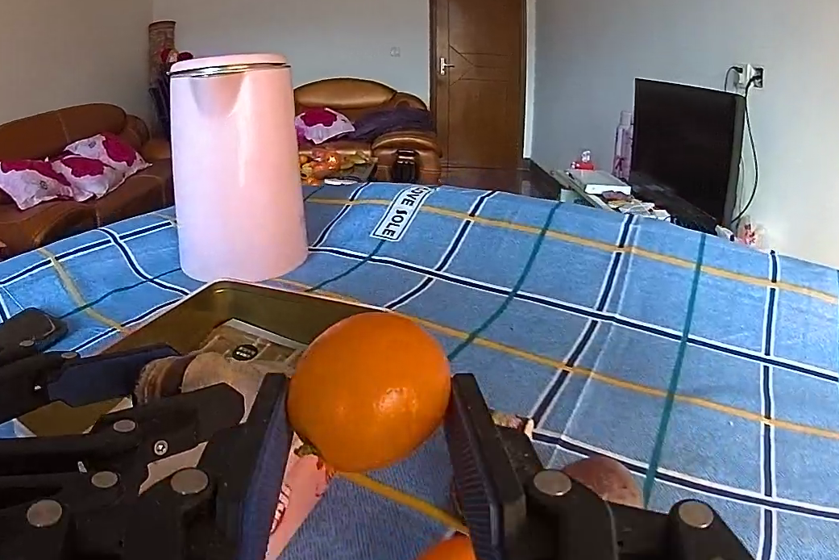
If the orange located at (370, 382) were pushed straight toward the pink kettle located at (240, 215), which way would it move from the camera's view, right or left? Left
If the arm on the image's left takes whichever of the two is further left, which does it take, the pink kettle located at (240, 215) or the orange located at (370, 382)? The pink kettle
With view-space z negative in front of the camera, would the orange located at (370, 382) or the pink kettle located at (240, 215) have a z of greater magnitude? Answer the pink kettle located at (240, 215) or the orange located at (370, 382). The pink kettle
Reading the picture upward from its lower edge, which comes last, the orange located at (370, 382) or the pink kettle located at (240, 215)? The pink kettle
If y grows downward from the top of the photo, does the orange located at (370, 382) have a bigger y than the pink kettle located at (240, 215)? Yes
